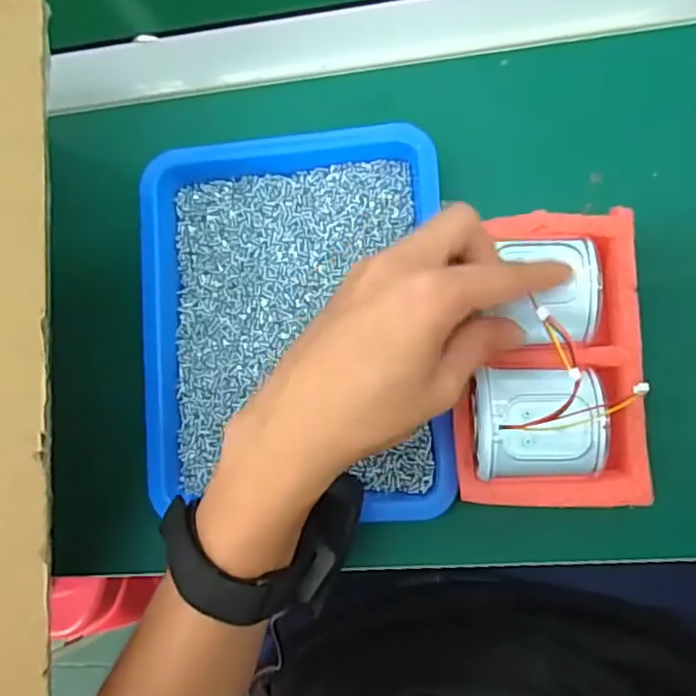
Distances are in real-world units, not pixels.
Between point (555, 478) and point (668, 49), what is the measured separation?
289 mm

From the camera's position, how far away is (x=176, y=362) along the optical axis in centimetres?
36.8

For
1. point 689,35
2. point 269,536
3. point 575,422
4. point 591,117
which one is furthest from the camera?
point 591,117

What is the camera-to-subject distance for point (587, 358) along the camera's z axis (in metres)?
0.302

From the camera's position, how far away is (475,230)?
0.261m

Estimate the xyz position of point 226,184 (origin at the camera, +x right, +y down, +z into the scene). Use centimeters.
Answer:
(-7.4, -10.0, 37.6)

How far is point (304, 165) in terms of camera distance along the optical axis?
37.0 centimetres

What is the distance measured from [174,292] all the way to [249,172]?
0.282 ft

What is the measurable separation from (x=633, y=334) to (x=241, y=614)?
223 millimetres

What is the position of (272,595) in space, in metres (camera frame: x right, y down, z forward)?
(-0.032, 0.105, 0.262)

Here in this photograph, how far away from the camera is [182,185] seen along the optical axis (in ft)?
1.243

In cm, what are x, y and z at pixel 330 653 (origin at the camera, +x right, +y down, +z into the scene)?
(-1.3, 21.6, 43.6)

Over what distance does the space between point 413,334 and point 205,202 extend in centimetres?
20.3

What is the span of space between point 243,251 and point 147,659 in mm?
222

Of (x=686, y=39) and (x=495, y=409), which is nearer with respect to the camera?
(x=495, y=409)

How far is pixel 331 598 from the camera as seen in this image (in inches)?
18.36

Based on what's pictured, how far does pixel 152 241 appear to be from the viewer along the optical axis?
1.200ft

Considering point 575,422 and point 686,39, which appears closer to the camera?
point 575,422

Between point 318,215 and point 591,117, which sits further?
point 591,117

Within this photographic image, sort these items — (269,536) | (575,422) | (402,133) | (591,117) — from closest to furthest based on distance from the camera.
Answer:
(269,536) → (575,422) → (402,133) → (591,117)

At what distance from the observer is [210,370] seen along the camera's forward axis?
14.39 inches

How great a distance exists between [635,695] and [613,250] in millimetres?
276

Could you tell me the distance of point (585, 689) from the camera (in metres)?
0.374
